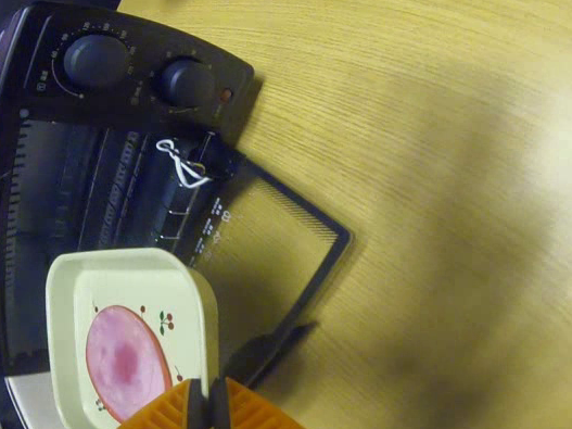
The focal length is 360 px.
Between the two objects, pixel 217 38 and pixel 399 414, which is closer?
pixel 399 414

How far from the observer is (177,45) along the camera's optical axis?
18.8 cm

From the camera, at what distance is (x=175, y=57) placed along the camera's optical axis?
7.54 inches

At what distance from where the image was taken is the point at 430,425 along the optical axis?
16.8cm

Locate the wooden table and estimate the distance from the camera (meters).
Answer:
(477, 162), 0.168 meters

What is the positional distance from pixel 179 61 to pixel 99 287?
17.0 cm

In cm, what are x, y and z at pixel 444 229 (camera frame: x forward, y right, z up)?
(17.9, 8.6, -0.8)

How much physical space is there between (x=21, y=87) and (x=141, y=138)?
0.330 feet

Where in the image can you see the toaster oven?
[107,162]

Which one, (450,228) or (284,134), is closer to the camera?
(450,228)

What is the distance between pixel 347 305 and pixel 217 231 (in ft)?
0.382

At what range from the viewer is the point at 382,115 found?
20.1 centimetres

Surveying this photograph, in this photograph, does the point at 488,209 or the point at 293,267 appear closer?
the point at 488,209

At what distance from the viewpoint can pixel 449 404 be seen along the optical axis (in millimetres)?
164

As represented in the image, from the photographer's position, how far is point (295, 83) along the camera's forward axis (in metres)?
0.238

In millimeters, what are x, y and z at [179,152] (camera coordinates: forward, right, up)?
(238, -72, 51)

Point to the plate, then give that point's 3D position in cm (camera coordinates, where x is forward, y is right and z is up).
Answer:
[135, 270], at (17.7, -8.1, -3.5)

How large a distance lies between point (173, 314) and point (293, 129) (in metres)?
0.158

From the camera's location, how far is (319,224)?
0.217 m

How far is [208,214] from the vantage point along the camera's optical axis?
0.266 m
